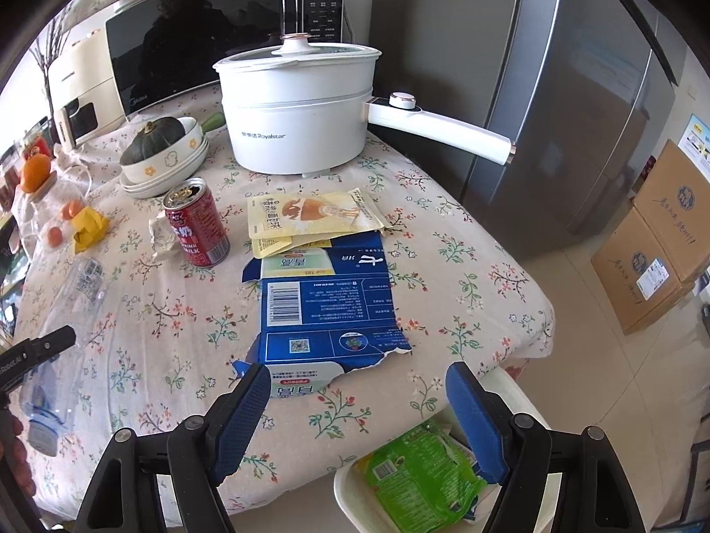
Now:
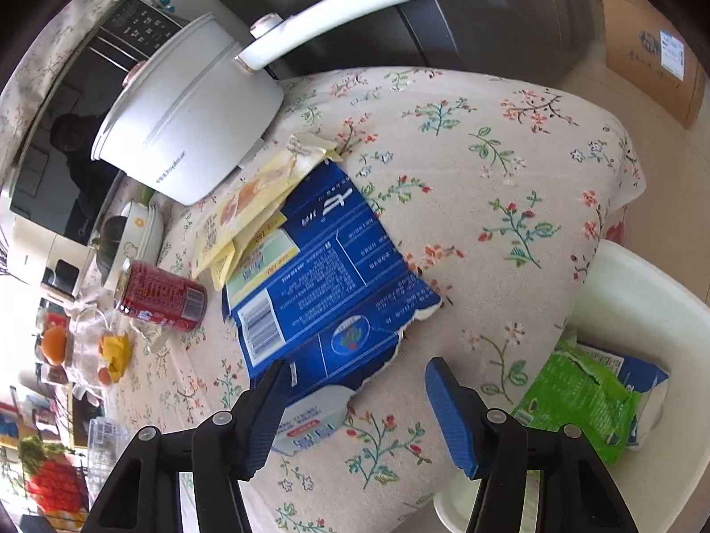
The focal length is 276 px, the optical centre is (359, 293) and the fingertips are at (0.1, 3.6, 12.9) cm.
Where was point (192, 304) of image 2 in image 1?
[219, 250]
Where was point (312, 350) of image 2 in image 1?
[323, 337]
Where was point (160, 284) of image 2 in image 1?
[213, 219]
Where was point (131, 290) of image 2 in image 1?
[195, 207]
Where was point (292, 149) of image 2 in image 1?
[356, 202]
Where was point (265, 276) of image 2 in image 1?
[302, 274]
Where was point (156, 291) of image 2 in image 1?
[208, 222]
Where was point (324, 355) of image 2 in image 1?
[333, 344]
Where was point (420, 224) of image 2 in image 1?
[412, 306]
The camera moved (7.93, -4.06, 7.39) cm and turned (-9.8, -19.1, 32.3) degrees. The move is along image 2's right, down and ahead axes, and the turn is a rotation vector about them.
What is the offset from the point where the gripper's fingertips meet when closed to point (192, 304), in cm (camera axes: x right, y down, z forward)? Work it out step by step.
Same point in image 1: (219, 250)
Lens distortion: too large to triangulate
Estimated depth ≈ 21.9 cm
Right of the camera ≈ -15.2 cm
Down from the camera ≈ 1.0 cm
From the fingertips = (right, down, depth) - fingertips = (-15.2, 1.0, 21.9) - (0.1, 3.6, 12.9) = (-15.3, -2.6, 9.0) cm
Would the fingertips close on that exact spot? no
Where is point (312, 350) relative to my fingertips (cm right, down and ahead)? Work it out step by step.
Same point in image 1: (323, 337)
Lens distortion: small
Without the rotation = (323, 337) rotated by (9.8, 19.1, -32.3) degrees = (428, 279)
Disparity in x = 428 - 312 = 116 px
Pixels from centre = 428 - 359 = 69 px
Depth = (focal length * move right - pixels from centre * move ahead) / disparity = (276 * 7.93 - 69 * 7.39) / 116 = (2188.68 - 509.91) / 116 = 1678.77 / 116 = 14.5 cm
Right of the camera = (x - centre x) * depth / focal length = (312 - 359) * 14.5 / 276 = -2.5 cm
Down from the camera = (y - centre y) * depth / focal length = (350 - 293) * 14.5 / 276 = 3.0 cm
From the fingertips = (right, down, depth) - fingertips = (-2.5, 3.0, 14.5) - (0.1, 3.6, 12.9) = (-2.6, -0.6, 1.6) cm
Would the fingertips close on that exact spot? no
